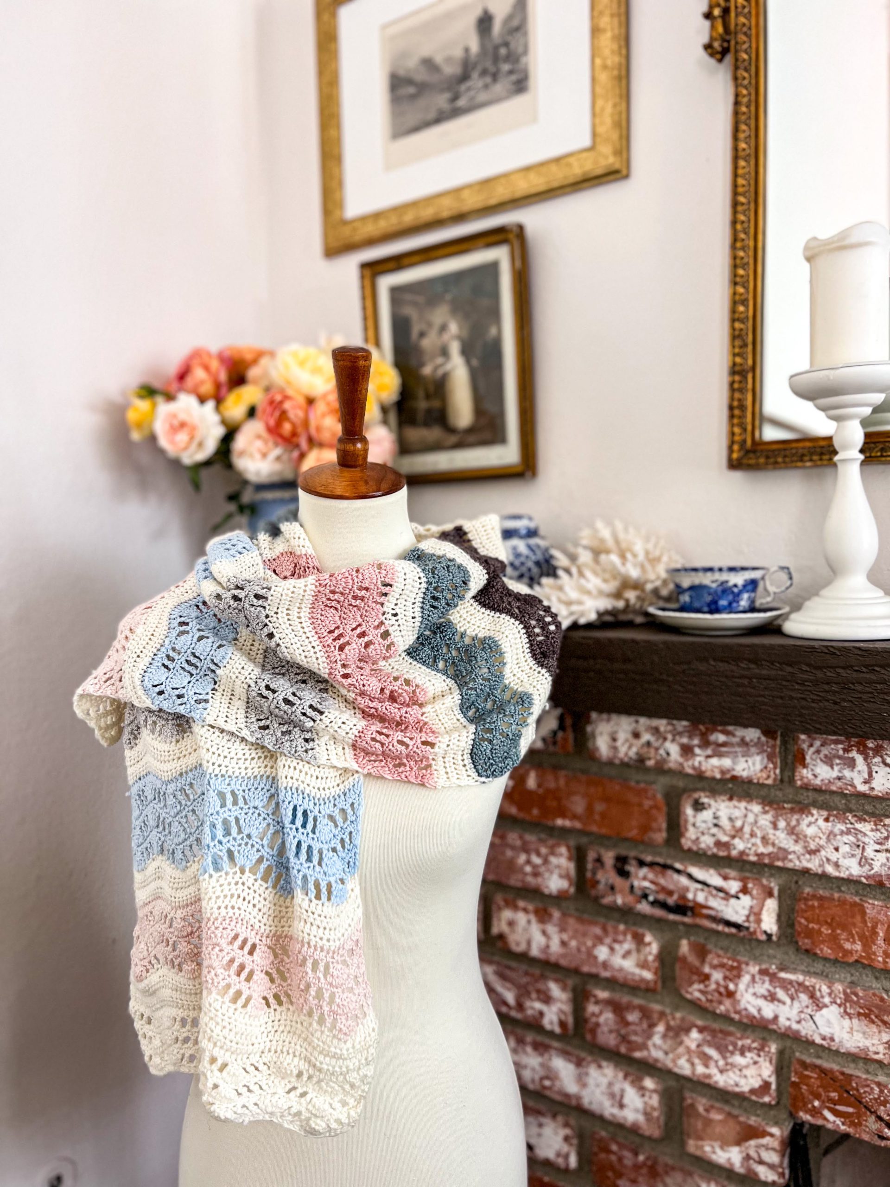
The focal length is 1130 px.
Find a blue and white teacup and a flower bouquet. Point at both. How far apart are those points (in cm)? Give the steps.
Blue and white teacup: at (729, 588), depth ≈ 109.7 cm
Flower bouquet: at (259, 413), depth ≈ 136.9 cm
Gap across the image ≈ 54.4 cm
Depth gap = 136.9 - 109.7 = 27.2 cm
Total distance = √(gap across the image² + depth gap²) = √(54.4² + 27.2²) = 60.8 cm
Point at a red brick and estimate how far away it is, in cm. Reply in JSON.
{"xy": [681, 1043], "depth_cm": 120.5}
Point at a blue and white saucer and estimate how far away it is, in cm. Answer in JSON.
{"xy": [715, 620], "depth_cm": 109.0}
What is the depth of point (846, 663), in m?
1.002
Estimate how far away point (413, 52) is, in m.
1.438
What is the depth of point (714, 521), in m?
1.240
